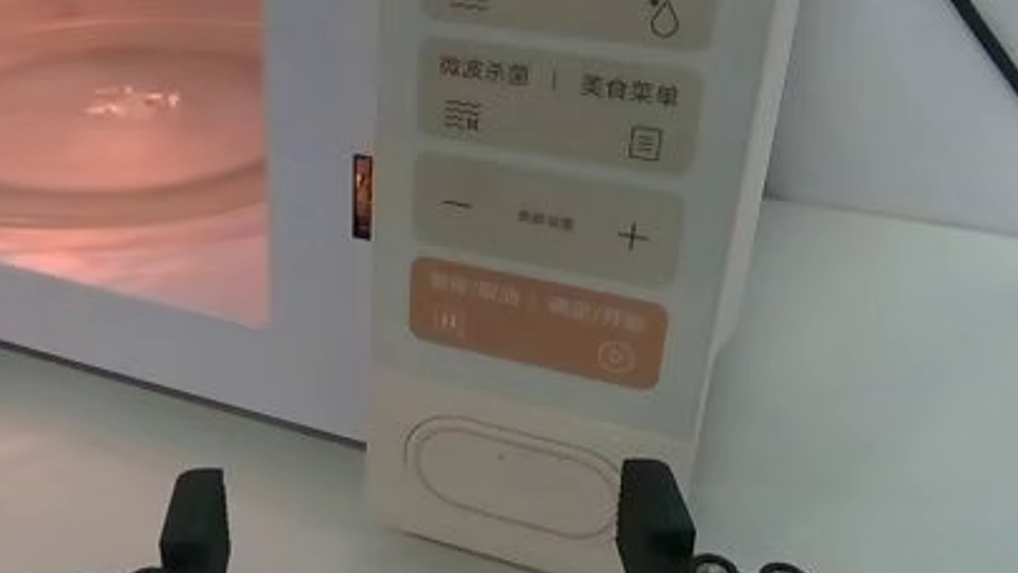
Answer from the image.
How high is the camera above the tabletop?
The camera is at 0.219m.
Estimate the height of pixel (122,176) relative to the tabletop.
Its height is 0.051m.
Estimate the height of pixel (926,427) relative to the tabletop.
Its height is 0.000m.
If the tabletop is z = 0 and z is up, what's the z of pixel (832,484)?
Its height is 0.000m.
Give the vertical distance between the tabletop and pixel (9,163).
Its height is 0.051m.
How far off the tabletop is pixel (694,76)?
It's 0.155m up.
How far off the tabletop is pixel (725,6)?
It's 0.169m up.
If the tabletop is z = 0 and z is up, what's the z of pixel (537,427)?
It's 0.063m up.
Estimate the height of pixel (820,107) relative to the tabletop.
It's 0.046m up.
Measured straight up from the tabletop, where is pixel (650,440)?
Its height is 0.067m.
